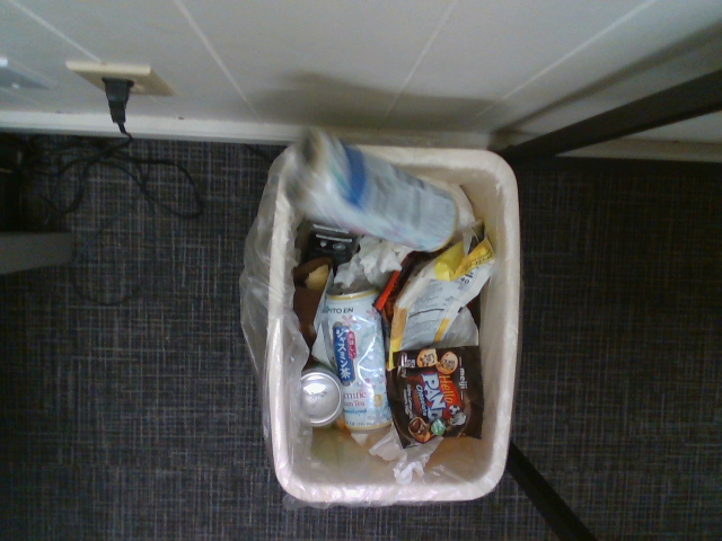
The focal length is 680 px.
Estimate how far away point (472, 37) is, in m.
0.444
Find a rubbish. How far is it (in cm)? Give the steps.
Location: (434, 396)
Endpoints: (388, 400), (482, 392)
Span in the image = √((482 - 388)² + (400 - 392)²) = 94 px
True span ≈ 9.3 cm
Depth = focal length · true span / span in the image = 680 · 9.3 / 94 = 67.3 cm
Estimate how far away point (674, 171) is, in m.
1.021
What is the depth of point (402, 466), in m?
0.648
